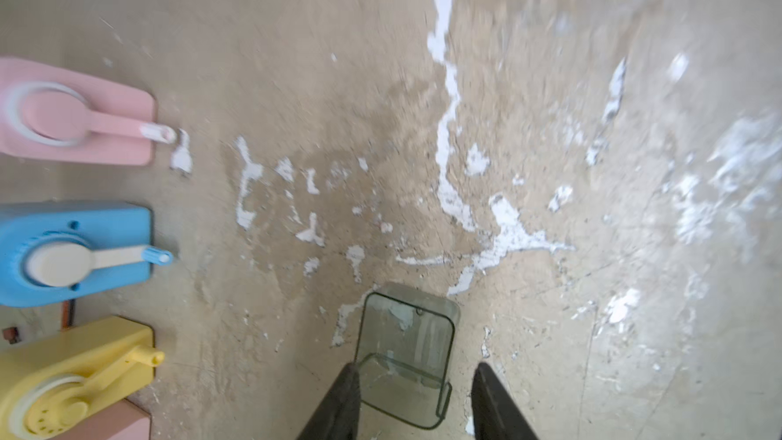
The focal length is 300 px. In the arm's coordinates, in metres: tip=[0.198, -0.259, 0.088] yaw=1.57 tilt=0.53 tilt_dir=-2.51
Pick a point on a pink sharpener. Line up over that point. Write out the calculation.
Pink sharpener: pixel (71, 116)
Going straight down, the gripper lands at: (464, 300)
Gap right in the picture: about -0.229 m
Gap up in the picture: about 0.103 m
Picture right, in the arm's axes = (cos(yaw), sin(yaw)) = (cos(1.57), sin(1.57)) = (0.001, 1.000)
Picture up, in the arm's axes = (-sin(yaw), cos(yaw)) = (-1.000, 0.001)
Move = gap right * picture right + gap up * picture up = -0.229 * (0.001, 1.000) + 0.103 * (-1.000, 0.001) = (-0.103, -0.229) m
Goal = tip + move = (0.198, -0.259) + (-0.103, -0.229) = (0.095, -0.488) m
Distance to move = sqrt((-0.103)^2 + (-0.229)^2) = 0.251 m
Lined up already (within 0.02 m)? 0.251 >= 0.02, so no
